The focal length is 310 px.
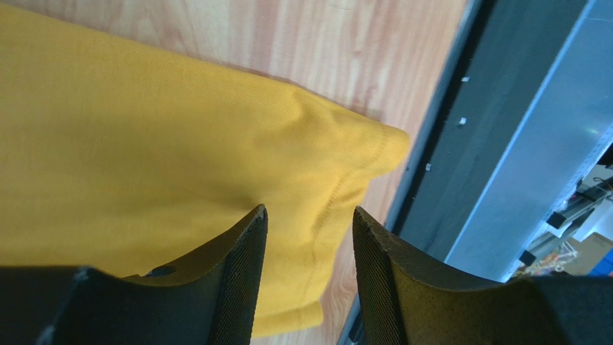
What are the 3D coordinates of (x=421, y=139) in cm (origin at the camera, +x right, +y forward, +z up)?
(8.0, 22.6, 2.6)

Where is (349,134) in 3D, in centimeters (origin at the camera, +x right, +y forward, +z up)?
(2.0, 16.1, 2.1)

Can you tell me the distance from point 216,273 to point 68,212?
0.081m

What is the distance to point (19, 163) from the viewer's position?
0.101 meters

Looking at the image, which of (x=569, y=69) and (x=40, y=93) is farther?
(x=569, y=69)

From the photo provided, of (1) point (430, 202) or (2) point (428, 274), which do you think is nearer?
(2) point (428, 274)

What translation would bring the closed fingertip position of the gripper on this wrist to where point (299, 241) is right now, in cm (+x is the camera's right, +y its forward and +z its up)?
(-0.7, 4.4, -2.2)

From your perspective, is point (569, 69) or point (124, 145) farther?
point (569, 69)

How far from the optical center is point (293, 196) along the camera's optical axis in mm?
172

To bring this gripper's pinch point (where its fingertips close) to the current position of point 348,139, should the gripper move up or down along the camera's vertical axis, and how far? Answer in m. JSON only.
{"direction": "up", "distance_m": 0.038}

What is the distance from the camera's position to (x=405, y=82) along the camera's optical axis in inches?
7.19

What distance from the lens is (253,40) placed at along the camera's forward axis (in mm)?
121

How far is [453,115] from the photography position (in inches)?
8.97

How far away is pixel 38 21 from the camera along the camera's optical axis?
85mm

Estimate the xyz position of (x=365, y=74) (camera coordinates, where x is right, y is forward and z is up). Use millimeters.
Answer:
(28, 162, 53)

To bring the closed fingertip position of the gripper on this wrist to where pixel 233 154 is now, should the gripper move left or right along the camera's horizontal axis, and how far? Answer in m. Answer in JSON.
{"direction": "left", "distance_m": 0.034}

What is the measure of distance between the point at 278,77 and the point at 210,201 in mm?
66

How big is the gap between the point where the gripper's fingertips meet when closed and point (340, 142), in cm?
4.1

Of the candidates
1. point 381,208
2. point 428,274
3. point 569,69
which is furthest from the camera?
point 569,69

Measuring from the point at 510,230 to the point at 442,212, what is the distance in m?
0.279

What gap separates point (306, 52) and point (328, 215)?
0.101 meters

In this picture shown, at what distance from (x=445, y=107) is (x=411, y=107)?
41 mm

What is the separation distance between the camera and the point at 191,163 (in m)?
0.132

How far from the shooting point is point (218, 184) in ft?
0.475

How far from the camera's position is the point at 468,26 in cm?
18.7

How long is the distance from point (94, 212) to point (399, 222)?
0.231m

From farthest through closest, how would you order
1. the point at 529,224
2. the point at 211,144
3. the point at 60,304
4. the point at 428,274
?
the point at 529,224 → the point at 211,144 → the point at 428,274 → the point at 60,304
